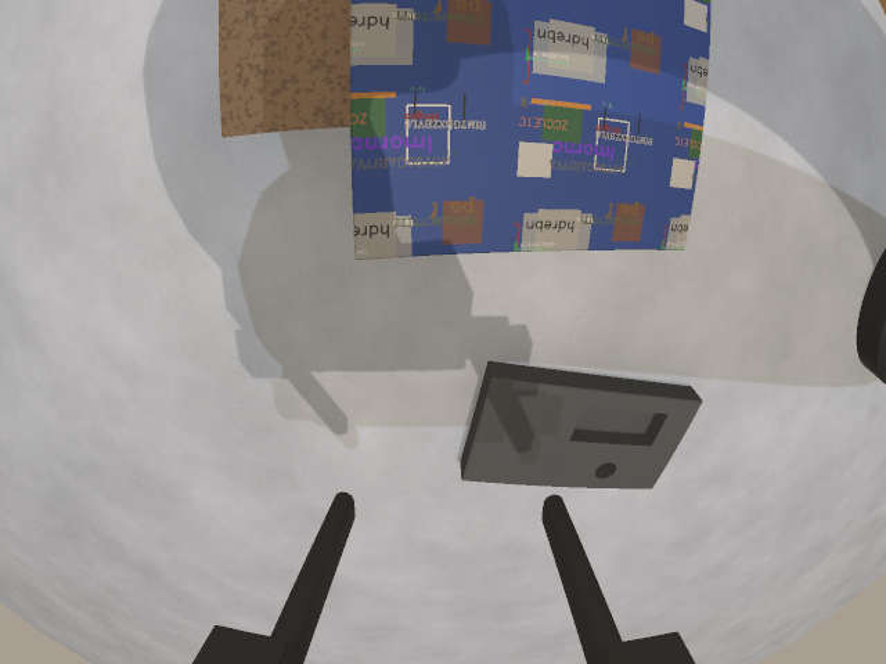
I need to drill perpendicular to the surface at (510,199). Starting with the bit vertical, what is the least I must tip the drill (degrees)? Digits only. 11
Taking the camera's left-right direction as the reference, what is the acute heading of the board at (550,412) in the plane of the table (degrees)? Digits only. 10
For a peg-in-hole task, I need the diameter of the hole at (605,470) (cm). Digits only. 0.9
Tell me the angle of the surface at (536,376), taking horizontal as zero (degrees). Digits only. 88
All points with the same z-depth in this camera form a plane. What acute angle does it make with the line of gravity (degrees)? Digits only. 62
